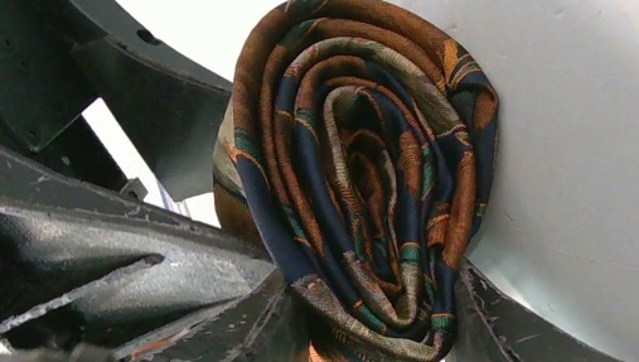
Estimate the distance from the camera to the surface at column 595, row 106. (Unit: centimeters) approx. 10.8 cm
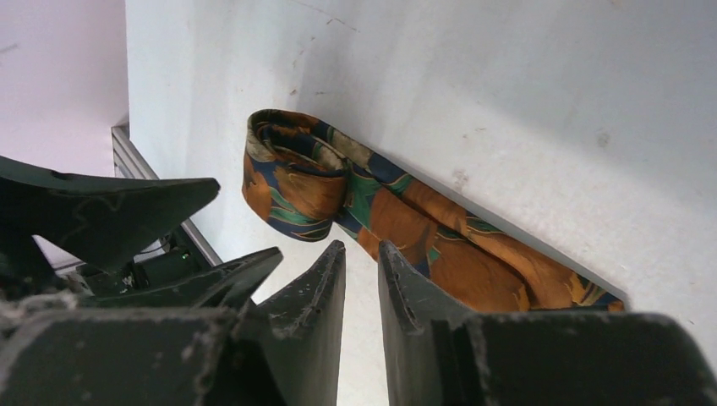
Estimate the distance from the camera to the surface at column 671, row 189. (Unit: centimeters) approx. 14.4 cm
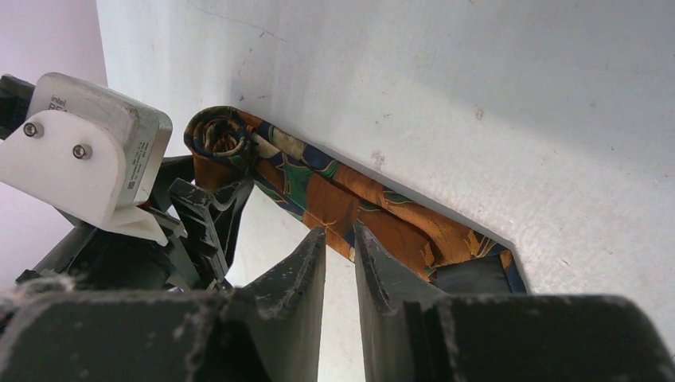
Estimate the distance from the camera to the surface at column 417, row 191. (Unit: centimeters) approx. 21.0 cm
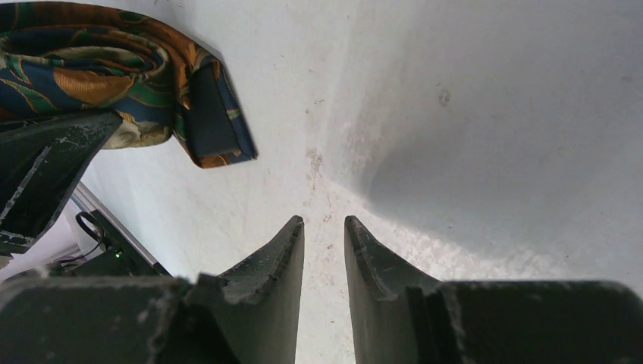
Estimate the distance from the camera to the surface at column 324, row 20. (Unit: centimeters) approx. 12.9 cm
